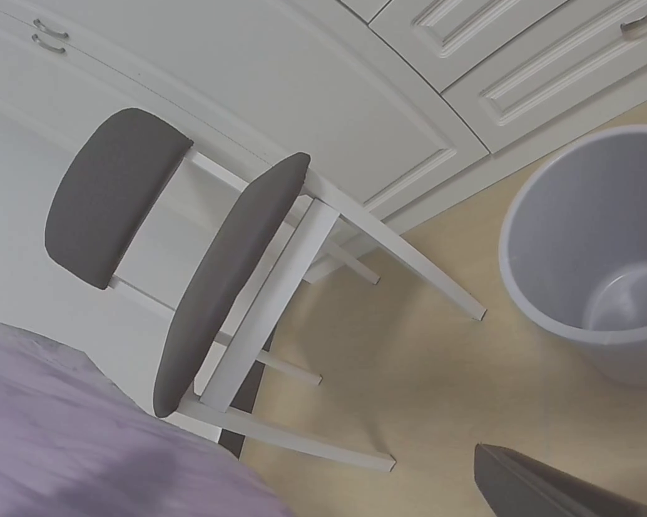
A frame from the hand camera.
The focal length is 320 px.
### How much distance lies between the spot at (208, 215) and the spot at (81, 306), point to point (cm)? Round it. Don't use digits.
fifty centimetres

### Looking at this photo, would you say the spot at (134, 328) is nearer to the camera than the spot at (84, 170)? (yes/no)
no

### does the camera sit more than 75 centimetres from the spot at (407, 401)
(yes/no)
no

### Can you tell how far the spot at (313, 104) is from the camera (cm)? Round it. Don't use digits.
sixty-four centimetres

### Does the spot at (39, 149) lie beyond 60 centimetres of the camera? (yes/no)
yes

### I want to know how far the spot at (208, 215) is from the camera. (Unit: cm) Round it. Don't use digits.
one hundred centimetres

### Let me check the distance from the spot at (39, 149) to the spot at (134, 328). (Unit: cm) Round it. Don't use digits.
sixty-seven centimetres

